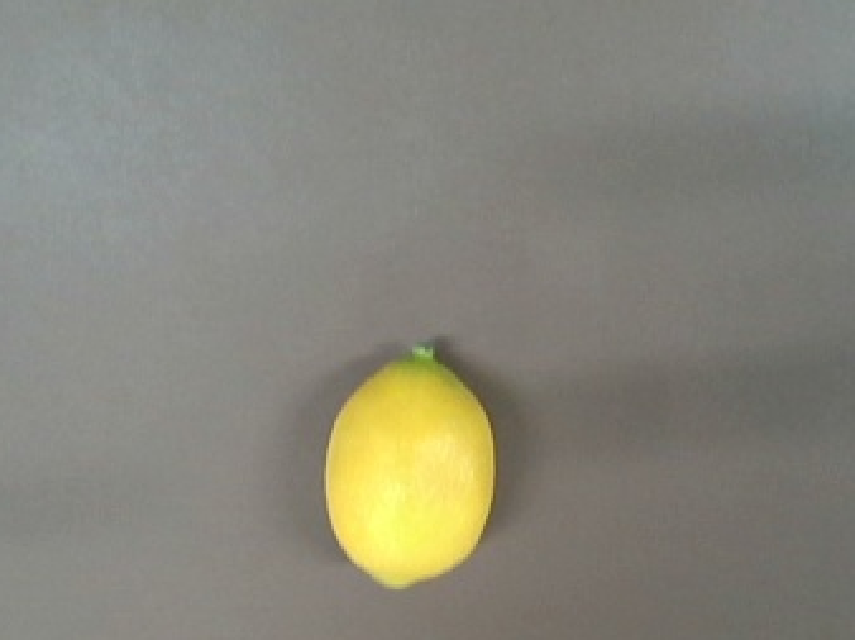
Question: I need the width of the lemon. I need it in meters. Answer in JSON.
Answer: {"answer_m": 0.071}

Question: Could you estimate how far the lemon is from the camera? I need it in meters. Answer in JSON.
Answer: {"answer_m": 0.338}

